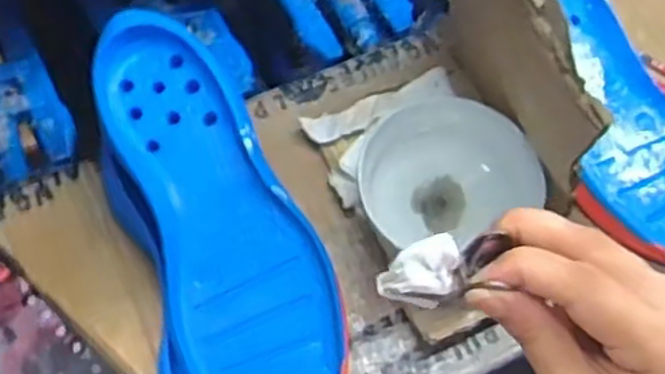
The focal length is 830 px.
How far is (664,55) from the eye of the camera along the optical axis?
63.0cm

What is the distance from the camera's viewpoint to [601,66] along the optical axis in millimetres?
538

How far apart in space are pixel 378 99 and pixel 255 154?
12.1cm

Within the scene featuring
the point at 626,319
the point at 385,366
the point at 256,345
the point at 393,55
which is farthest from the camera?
the point at 393,55

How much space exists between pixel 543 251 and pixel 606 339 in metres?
0.039

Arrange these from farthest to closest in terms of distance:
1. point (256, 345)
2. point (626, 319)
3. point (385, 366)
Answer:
1. point (385, 366)
2. point (256, 345)
3. point (626, 319)

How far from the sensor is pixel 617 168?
1.697 ft

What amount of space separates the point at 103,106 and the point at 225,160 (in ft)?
0.254

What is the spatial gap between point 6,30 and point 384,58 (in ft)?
0.959

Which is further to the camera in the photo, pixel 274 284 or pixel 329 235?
pixel 329 235

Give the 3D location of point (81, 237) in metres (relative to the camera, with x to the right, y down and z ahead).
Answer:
(-0.160, 0.033, 0.521)

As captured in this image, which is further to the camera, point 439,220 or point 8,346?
point 439,220

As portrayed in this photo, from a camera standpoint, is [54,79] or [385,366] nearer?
[385,366]

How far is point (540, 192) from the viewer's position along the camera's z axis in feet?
1.687

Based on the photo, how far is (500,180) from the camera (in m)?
0.526

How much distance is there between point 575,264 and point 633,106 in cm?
26.4

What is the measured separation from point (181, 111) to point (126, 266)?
107mm

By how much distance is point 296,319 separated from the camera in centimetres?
46.9

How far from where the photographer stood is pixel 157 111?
48.8 centimetres

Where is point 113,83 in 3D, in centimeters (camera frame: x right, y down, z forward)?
(-12.9, -6.0, 48.3)

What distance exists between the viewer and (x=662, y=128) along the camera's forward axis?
53.4 cm

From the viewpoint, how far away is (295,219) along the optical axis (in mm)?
475

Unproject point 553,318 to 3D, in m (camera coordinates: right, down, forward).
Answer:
(0.085, 0.051, 0.318)
